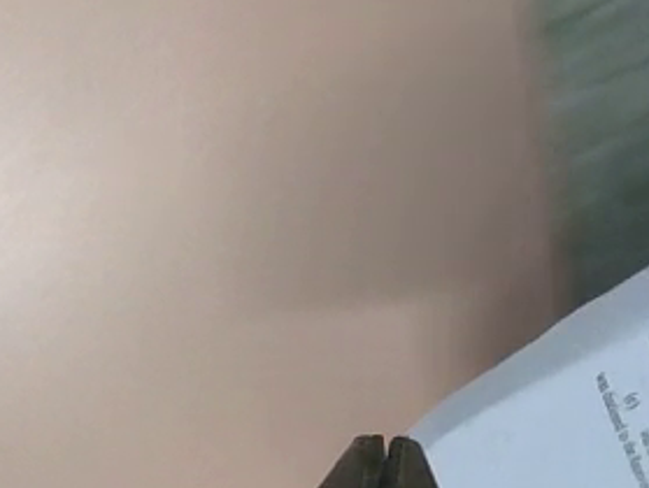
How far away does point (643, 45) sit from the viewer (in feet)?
0.533

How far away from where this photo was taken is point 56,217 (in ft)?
0.562

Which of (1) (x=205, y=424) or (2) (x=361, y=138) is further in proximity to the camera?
(1) (x=205, y=424)

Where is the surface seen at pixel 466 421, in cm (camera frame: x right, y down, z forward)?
(2.9, 3.6, 18.2)

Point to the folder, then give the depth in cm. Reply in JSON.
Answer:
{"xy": [75, 145], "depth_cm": 16.6}

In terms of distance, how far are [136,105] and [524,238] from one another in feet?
0.247

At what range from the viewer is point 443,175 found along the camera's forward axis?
0.561 ft

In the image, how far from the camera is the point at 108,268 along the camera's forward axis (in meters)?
0.175

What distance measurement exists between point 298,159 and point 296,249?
18 mm

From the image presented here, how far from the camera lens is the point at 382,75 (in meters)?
0.163

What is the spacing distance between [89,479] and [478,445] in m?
0.082

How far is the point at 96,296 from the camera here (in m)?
0.178

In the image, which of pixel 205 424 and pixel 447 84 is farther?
pixel 205 424

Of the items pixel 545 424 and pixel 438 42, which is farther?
pixel 545 424

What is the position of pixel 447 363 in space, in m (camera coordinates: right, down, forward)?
(0.026, 0.025, 0.188)

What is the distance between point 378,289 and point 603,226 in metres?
0.046

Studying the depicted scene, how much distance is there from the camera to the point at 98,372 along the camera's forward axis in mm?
184

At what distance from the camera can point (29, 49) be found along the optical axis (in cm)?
15.9
